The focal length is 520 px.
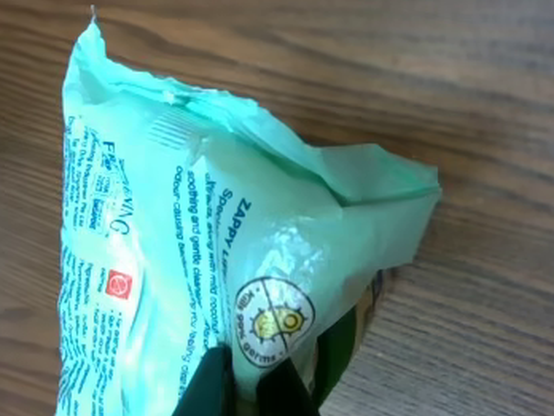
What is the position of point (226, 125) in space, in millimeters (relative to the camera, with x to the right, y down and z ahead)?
(-9, -15, 93)

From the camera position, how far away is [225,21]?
212 millimetres

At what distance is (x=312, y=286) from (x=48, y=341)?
0.796 ft

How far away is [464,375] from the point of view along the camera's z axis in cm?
19.9

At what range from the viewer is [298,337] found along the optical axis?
0.083m

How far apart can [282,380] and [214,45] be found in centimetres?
16.9

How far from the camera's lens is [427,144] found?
0.190 meters

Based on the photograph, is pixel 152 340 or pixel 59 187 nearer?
pixel 152 340

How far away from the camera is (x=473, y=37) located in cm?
17.9

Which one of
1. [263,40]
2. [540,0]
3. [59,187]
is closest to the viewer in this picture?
[540,0]

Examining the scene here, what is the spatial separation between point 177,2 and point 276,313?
0.178m

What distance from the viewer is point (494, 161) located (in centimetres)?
18.3

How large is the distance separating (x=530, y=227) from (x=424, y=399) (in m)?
0.078

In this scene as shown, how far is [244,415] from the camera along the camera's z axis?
0.262 feet

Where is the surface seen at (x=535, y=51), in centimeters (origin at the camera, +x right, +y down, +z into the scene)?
(8.6, -5.2, 17.3)

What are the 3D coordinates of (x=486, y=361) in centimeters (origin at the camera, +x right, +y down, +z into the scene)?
(7.7, 5.6, 19.5)

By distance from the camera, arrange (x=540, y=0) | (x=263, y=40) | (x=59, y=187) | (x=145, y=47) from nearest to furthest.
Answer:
(x=540, y=0) → (x=263, y=40) → (x=145, y=47) → (x=59, y=187)

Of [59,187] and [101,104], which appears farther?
[59,187]

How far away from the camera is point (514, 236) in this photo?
184 mm

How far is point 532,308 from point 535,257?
0.72 inches

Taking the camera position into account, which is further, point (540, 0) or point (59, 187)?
point (59, 187)

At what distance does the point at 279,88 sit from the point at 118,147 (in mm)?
122

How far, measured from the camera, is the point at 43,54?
251 millimetres
